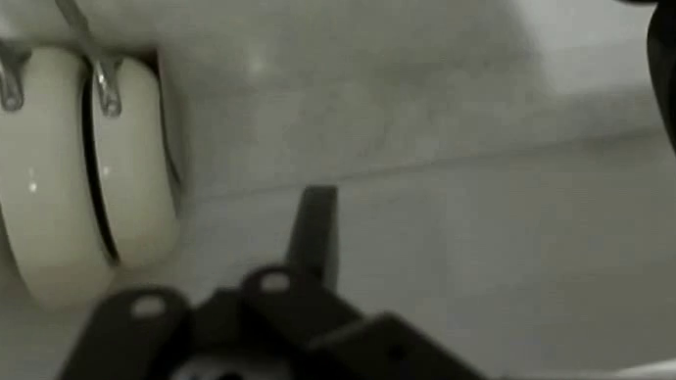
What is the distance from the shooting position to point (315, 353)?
0.096 meters

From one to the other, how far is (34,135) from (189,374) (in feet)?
2.233

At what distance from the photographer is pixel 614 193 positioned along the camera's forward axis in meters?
1.040

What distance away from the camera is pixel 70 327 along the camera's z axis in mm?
990

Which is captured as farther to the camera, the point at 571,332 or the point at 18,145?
the point at 571,332

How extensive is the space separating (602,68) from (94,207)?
76.7 cm

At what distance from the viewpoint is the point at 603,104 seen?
1077 millimetres

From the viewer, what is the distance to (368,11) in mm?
904

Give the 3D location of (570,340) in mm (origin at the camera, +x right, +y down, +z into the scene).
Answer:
(318, 204, 979)

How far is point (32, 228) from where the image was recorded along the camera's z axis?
74.2cm

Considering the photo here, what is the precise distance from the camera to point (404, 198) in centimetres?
103.6

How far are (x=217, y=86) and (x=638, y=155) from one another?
0.632m

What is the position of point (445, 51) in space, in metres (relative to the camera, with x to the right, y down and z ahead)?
(0.158, -0.204, 1.034)

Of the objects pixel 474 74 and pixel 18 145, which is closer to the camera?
pixel 18 145

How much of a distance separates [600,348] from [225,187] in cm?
56.4

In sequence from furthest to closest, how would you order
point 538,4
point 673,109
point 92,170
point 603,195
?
point 603,195, point 538,4, point 92,170, point 673,109

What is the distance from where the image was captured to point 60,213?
2.454 ft

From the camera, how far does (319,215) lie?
0.470 ft

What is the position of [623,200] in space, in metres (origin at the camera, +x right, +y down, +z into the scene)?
(0.421, 0.015, 1.037)

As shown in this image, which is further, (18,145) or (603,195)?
(603,195)

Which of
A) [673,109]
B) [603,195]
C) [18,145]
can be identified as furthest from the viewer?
[603,195]

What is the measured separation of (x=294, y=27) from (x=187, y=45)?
5.43 inches

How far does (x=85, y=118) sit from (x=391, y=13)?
39.3cm
